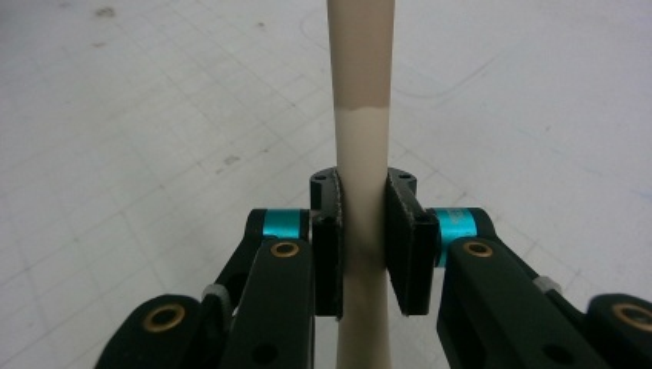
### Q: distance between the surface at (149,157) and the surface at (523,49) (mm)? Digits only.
263

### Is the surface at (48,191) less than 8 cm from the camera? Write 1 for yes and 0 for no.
0

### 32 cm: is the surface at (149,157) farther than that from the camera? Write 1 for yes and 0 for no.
0

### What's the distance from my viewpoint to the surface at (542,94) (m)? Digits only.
0.210

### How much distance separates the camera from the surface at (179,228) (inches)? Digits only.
6.7

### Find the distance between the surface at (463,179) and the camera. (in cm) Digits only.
17.7

